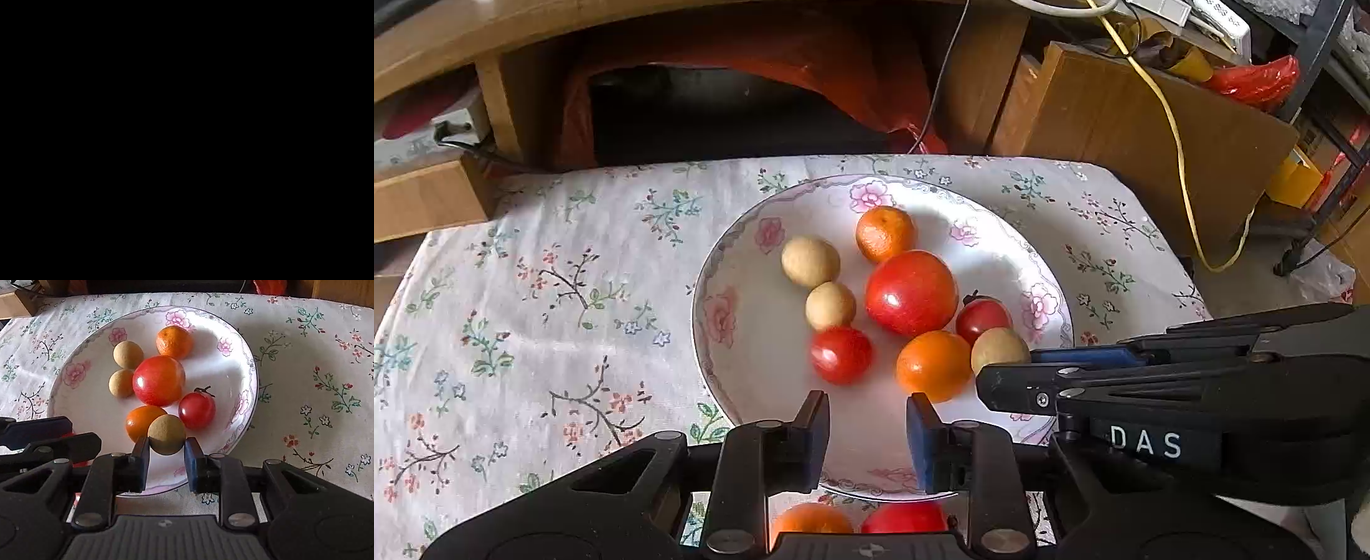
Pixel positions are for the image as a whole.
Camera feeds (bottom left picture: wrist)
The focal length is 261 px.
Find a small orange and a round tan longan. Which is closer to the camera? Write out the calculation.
Small orange: pixel (142, 421), depth ≈ 18.7 cm
Round tan longan: pixel (166, 434), depth ≈ 13.9 cm
Depths: 13.9 < 18.7
Closer: round tan longan
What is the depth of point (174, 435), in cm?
13.9
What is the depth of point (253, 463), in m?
0.181
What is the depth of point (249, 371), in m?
0.191
